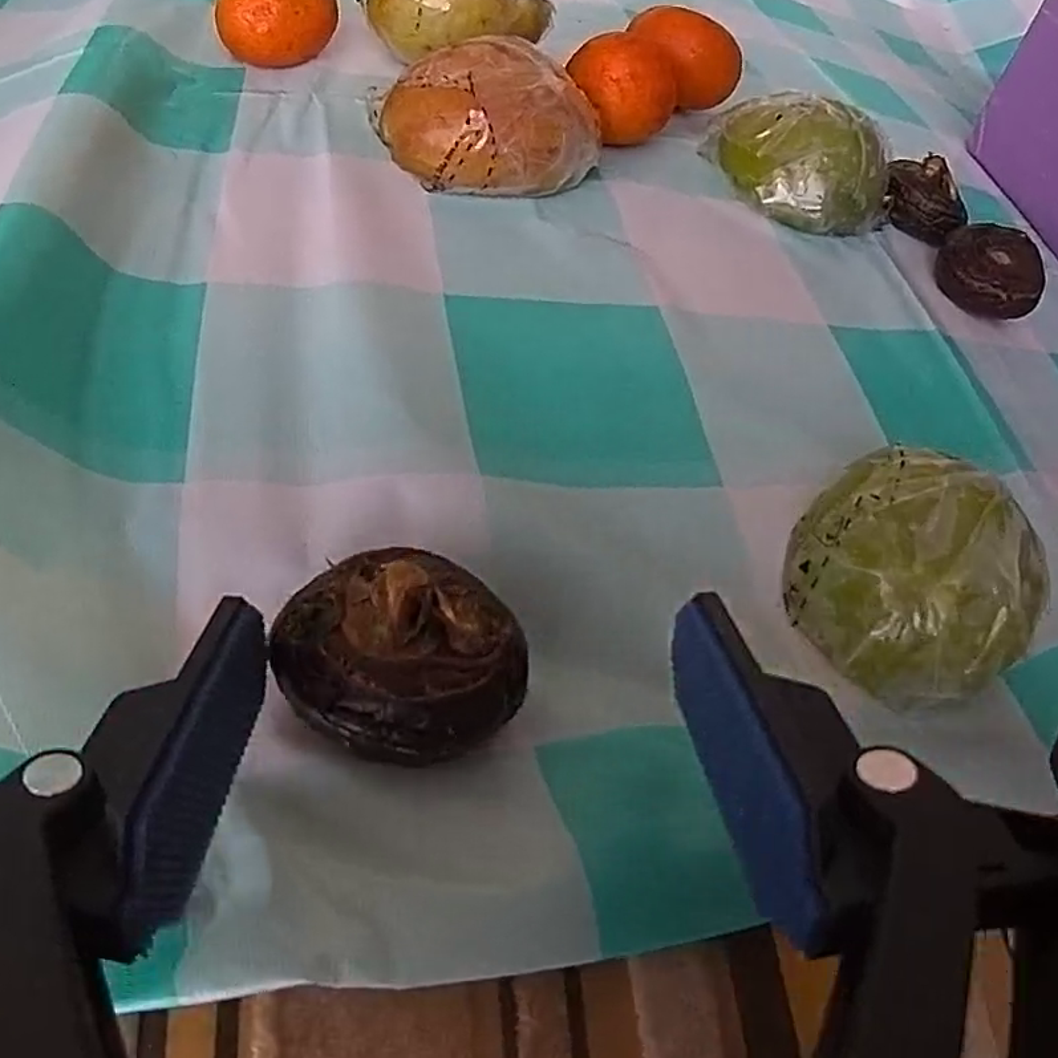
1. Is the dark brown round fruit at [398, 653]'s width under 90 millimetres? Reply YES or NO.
YES
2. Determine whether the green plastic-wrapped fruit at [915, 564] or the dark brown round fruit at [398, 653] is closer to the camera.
The dark brown round fruit
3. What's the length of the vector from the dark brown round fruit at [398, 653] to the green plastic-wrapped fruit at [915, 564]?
Approximately 0.099 metres
